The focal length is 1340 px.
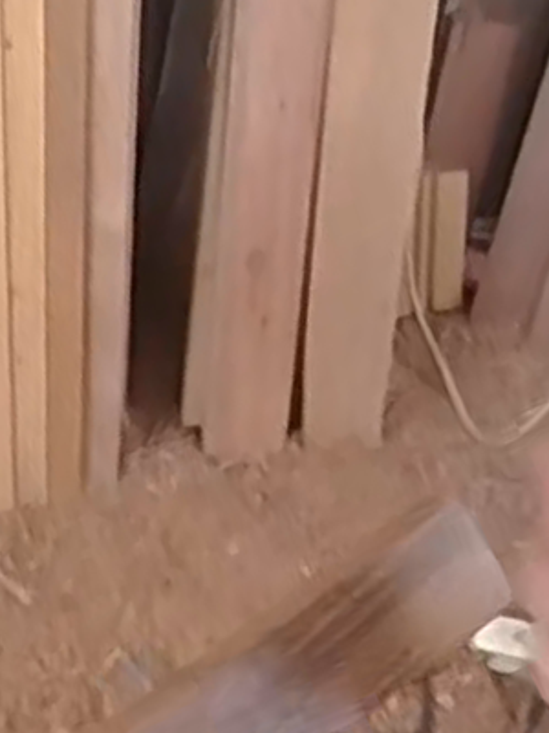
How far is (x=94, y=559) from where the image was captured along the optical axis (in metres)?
1.392

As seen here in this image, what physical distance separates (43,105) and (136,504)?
46.2 centimetres

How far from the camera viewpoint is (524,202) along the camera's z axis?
5.117ft

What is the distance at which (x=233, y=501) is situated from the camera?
4.665ft

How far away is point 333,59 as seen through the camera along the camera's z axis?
1227 mm

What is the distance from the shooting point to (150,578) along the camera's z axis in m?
1.389

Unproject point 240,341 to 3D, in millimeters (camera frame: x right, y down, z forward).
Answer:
(-35, -26, 1382)

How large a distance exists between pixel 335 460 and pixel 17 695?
40.7cm

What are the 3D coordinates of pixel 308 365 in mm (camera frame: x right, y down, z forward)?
(35, -1, 1400)

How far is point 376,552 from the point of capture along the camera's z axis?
0.372m

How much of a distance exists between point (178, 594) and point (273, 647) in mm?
1046

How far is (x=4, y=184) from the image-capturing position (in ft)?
3.889

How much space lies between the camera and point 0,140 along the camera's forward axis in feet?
3.805

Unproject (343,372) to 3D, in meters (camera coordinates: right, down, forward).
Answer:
(0.071, 0.006, 1.401)

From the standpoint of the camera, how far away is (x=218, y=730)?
1.136 ft

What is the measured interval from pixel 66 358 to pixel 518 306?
0.562 metres
